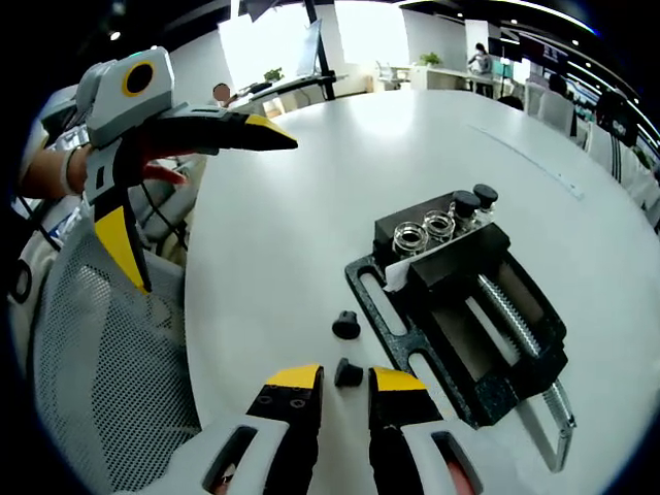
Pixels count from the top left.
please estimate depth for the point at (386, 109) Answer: Approximately 45.3 centimetres.
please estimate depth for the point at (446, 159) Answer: Approximately 26.7 centimetres.
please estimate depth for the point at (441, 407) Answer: Approximately 10.4 centimetres.
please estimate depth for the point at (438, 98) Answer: Approximately 52.9 centimetres.
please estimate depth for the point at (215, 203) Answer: Approximately 29.0 centimetres.
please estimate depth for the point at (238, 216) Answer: Approximately 25.5 centimetres.
